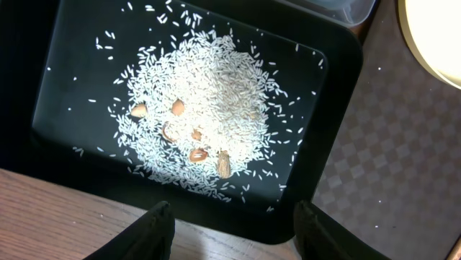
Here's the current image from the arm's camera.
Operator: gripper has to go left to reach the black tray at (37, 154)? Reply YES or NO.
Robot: YES.
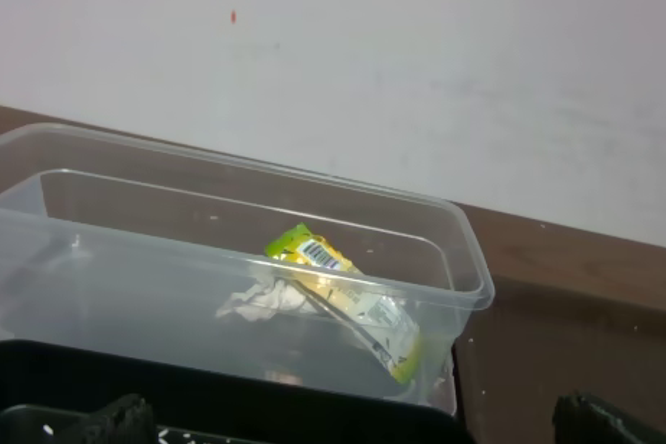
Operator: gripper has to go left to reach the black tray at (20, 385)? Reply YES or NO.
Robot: YES.
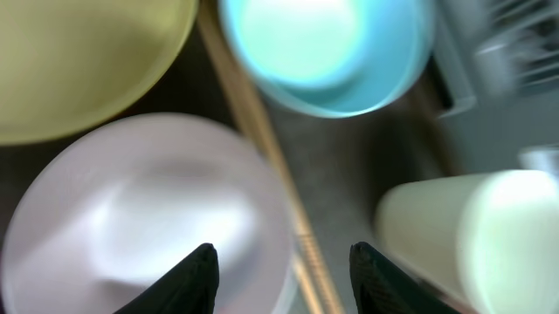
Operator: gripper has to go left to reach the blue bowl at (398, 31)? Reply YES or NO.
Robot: NO.
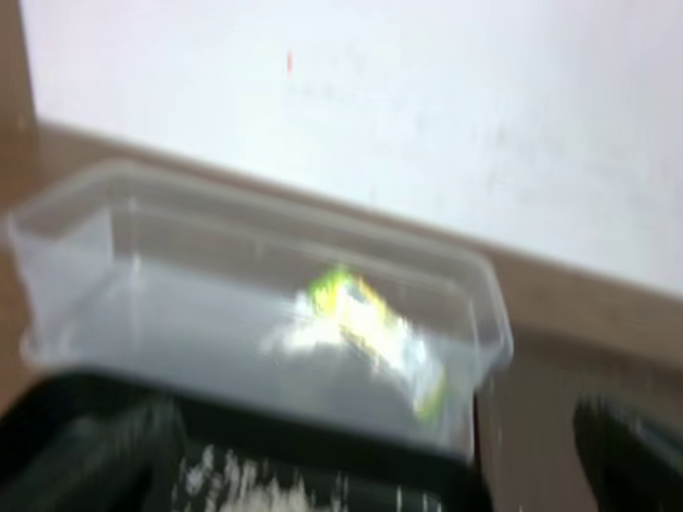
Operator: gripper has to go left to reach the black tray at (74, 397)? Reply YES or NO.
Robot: YES.
